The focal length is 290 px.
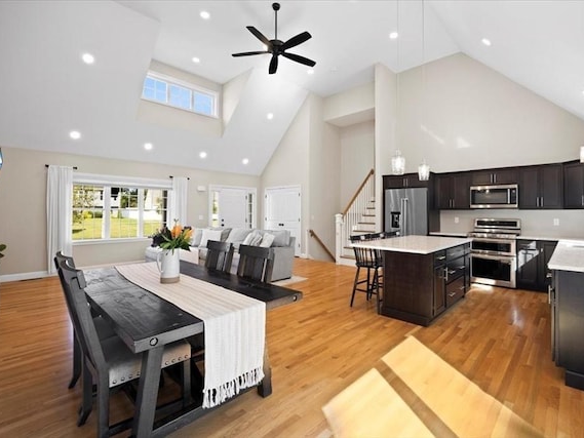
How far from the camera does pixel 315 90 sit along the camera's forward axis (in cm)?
823

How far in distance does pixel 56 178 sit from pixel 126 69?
9.06ft

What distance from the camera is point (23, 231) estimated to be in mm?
6102

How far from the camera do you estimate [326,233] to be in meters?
8.69

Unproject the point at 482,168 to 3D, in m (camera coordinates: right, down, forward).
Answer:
(3.88, -1.02, 5.69)

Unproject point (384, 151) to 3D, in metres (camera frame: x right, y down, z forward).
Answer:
(2.17, -1.58, 6.68)

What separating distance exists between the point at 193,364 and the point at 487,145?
640 centimetres

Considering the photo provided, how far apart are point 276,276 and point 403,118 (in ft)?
16.1

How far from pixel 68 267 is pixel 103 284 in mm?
720

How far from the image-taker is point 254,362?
5.79ft

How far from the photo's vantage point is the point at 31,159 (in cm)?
621

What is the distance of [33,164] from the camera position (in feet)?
20.5

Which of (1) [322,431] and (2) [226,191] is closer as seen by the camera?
(1) [322,431]

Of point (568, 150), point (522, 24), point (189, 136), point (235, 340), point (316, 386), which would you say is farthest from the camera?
point (189, 136)

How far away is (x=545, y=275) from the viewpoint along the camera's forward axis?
448cm

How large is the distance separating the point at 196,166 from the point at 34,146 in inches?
133

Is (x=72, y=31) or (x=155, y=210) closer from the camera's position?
(x=72, y=31)

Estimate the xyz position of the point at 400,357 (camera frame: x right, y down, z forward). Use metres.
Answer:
(1.00, 1.27, 2.61)

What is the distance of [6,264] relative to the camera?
19.3 feet

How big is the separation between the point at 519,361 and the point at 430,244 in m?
1.46

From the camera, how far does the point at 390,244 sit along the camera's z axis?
3.55 meters

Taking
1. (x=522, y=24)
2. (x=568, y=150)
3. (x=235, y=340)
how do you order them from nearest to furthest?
1. (x=235, y=340)
2. (x=522, y=24)
3. (x=568, y=150)

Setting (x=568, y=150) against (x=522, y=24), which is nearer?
(x=522, y=24)
